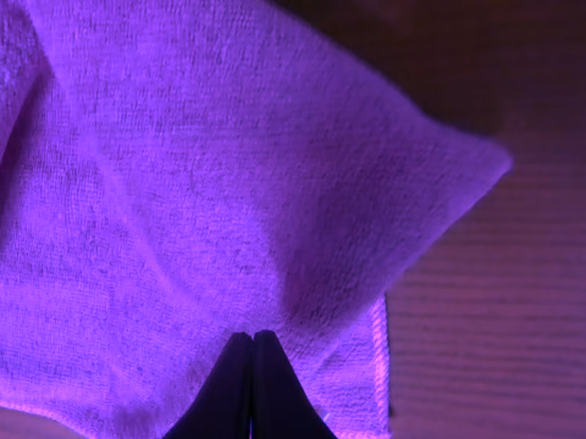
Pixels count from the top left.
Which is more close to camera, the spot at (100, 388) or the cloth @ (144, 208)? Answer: the cloth @ (144, 208)
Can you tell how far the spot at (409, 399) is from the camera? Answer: approximately 154 millimetres
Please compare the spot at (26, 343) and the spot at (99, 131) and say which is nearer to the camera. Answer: the spot at (99, 131)
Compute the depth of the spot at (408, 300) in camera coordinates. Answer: approximately 144 millimetres
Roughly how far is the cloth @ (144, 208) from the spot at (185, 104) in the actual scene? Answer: approximately 40 millimetres
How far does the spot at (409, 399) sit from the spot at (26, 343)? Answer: approximately 159 millimetres
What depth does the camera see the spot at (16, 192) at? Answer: approximately 139 millimetres
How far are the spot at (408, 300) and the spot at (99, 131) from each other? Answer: approximately 122 millimetres
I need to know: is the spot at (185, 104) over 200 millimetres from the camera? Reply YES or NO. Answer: NO
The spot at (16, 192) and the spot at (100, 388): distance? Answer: approximately 88 millimetres
